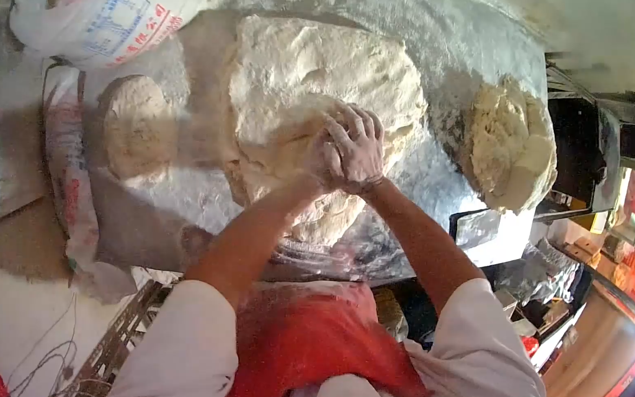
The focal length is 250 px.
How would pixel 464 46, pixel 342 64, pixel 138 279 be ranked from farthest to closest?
pixel 138 279 → pixel 464 46 → pixel 342 64

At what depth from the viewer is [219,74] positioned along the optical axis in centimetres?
43.6

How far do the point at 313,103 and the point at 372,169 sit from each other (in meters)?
0.15

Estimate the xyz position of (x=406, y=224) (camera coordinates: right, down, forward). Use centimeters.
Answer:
(13.6, 4.1, 36.6)

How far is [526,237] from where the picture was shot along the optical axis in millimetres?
641

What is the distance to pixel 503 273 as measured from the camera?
1420 millimetres

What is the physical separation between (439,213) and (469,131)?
0.710 ft

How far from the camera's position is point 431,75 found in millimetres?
474

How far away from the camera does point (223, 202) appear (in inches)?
19.80

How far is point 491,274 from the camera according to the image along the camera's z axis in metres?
1.46

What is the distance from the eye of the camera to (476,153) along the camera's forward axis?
0.50 metres

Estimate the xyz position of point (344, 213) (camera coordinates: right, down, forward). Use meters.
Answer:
(0.054, 0.031, 0.505)

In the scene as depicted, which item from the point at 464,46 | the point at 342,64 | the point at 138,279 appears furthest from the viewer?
the point at 138,279

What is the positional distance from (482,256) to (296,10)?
806 mm

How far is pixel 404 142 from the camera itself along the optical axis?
1.632 ft

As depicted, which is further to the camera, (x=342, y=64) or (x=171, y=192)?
(x=171, y=192)

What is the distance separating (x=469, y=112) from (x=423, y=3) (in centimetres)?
28.8

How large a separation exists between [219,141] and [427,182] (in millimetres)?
466

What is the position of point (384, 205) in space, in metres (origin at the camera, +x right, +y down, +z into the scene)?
(0.107, 0.011, 0.396)

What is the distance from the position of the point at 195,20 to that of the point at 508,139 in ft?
2.49

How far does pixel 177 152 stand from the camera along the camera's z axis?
1.532 ft

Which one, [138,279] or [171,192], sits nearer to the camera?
[171,192]
